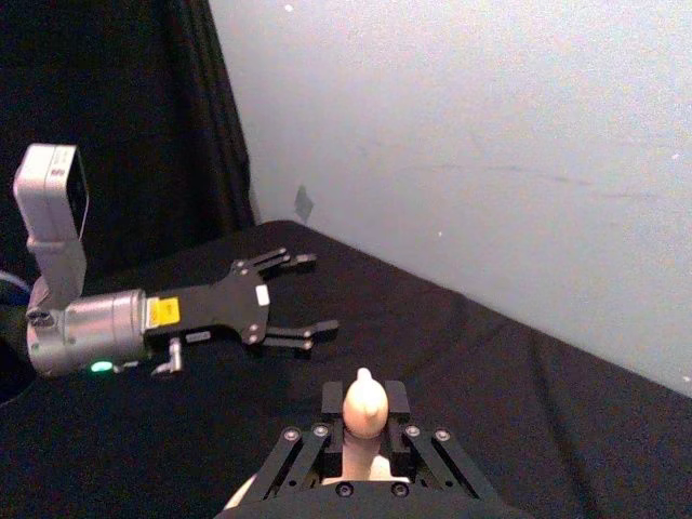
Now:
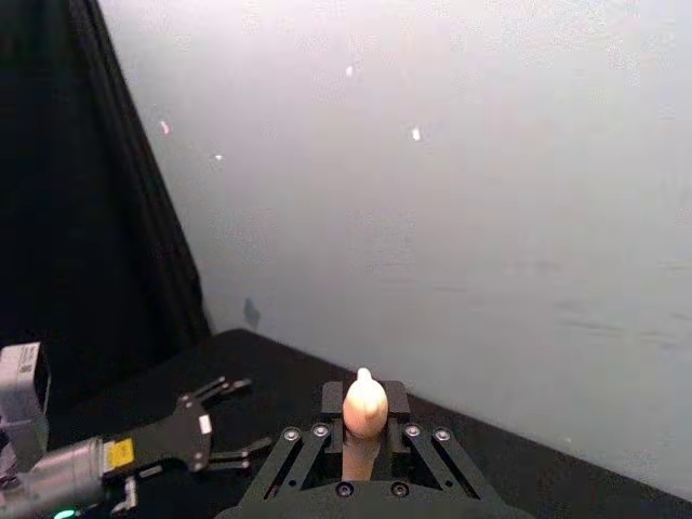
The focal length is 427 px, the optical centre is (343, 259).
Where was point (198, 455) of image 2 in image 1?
[253, 327]
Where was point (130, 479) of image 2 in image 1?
[175, 340]
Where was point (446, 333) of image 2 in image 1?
[549, 239]
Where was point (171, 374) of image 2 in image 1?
[214, 255]
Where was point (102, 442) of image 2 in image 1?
[145, 296]
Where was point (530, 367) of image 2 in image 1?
[661, 289]
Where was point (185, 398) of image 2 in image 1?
[240, 264]
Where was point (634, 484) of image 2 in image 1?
out of view
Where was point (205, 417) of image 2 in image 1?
[263, 288]
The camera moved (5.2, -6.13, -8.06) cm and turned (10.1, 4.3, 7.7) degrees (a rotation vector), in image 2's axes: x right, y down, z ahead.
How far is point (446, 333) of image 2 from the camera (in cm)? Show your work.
Match in image 1: (549, 239)
Lens distortion: small
Corrected for the turn = (549, 239) rotated by (-10.1, -4.3, -7.7) degrees = (512, 289)
Disparity in x = 512 − 446 = 66 px
Pixels from centre = 512 − 343 = 169 px
Depth = (focal length × move right − pixels from centre × move ahead) / disparity = (427 × 5.2 − 169 × (-8.06)) / 66 = (2220.4 − (-1362.14)) / 66 = 3582.54 / 66 = 54.3 cm
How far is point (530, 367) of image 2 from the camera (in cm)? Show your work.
Match in image 1: (661, 289)
Lens distortion: small
Corrected for the turn = (661, 289) rotated by (-10.1, -4.3, -7.7) degrees = (625, 323)
Disparity in x = 625 − 530 = 95 px
Pixels from centre = 625 − 343 = 282 px
Depth = (focal length × move right − pixels from centre × move ahead) / disparity = (427 × 5.2 − 282 × (-8.06)) / 95 = (2220.4 − (-2272.92)) / 95 = 4493.32 / 95 = 47.3 cm
